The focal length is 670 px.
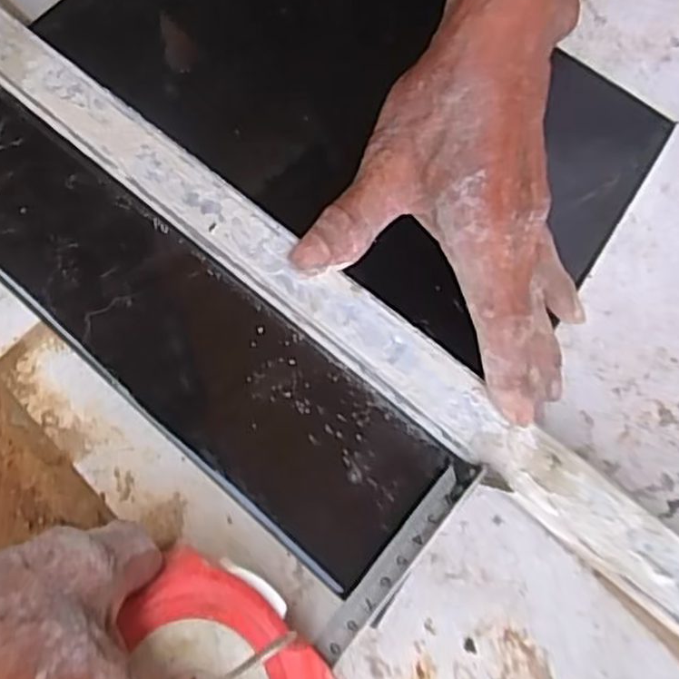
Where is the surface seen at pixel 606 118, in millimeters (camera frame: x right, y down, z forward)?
(139, -124, 384)

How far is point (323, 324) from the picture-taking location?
0.987 feet

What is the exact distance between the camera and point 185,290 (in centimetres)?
30.1

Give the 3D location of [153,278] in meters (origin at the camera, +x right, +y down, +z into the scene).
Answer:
(-0.086, -0.029, 0.298)

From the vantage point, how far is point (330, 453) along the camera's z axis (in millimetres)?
308

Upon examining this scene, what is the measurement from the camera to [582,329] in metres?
0.358

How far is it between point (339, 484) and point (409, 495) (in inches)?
1.14

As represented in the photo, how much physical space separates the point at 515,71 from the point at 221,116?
0.456 ft

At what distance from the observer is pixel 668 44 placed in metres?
0.418

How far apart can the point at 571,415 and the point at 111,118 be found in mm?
250

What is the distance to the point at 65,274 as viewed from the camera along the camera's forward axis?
0.287m

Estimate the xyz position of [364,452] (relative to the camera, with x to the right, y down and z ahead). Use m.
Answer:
(0.005, 0.042, 0.311)

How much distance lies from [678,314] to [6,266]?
321mm

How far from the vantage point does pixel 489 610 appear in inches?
12.73

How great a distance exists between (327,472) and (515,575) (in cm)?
8.6

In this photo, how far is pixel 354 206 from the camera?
0.288 m

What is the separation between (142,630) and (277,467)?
3.24 inches

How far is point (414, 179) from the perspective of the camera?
28.0 cm
